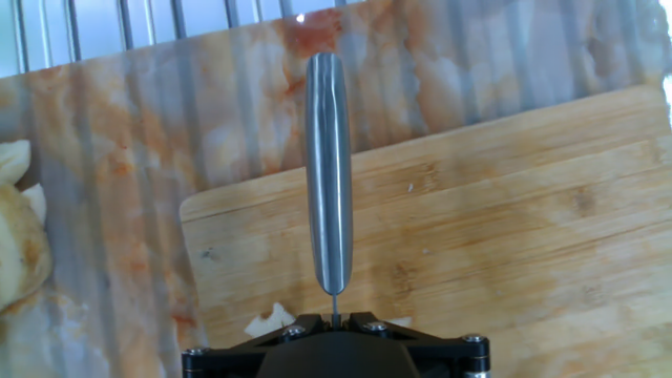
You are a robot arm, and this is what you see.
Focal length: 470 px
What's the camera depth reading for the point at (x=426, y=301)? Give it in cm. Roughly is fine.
32
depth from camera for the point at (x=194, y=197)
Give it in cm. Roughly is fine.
33
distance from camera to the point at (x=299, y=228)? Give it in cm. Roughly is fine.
33
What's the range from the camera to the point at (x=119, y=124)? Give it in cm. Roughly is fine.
35
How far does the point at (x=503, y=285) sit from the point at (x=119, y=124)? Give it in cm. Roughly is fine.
30
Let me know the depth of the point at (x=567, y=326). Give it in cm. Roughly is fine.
32
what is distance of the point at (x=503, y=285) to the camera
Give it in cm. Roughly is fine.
32
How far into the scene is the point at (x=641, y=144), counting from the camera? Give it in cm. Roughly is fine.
32
